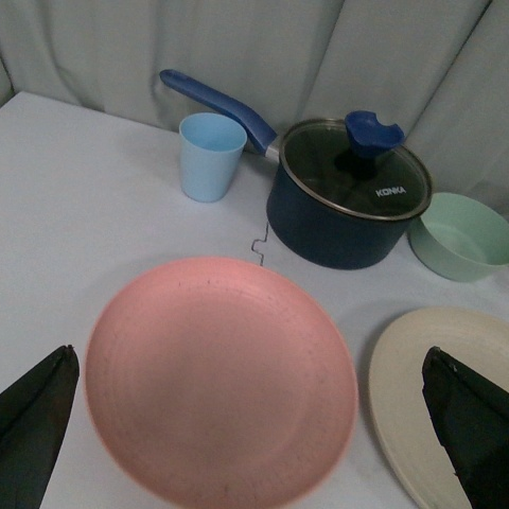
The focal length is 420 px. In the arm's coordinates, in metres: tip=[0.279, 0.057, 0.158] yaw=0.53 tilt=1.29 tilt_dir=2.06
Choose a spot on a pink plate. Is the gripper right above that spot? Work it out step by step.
Pink plate: at (221, 378)
Spot straight below the gripper: below the image
Offset right in the image ≈ 0.047 m
Offset up in the image ≈ 0.126 m
Image right, in the arm's axes = (cos(yaw), sin(yaw)) = (cos(0.53), sin(0.53)) = (0.863, 0.506)
Image up, in the arm's axes = (-sin(yaw), cos(yaw)) = (-0.506, 0.863)
Move = offset right × image right + offset up × image up = 0.047 × (0.863, 0.506) + 0.126 × (-0.506, 0.863) = (-0.023, 0.133) m
New position = tip + move = (0.279, 0.057) + (-0.023, 0.133) = (0.256, 0.190) m
Distance to move = √((-0.023)² + 0.133²) = 0.135 m
Lined up (within 0.02 m)? 0.135 ≥ 0.02, so no
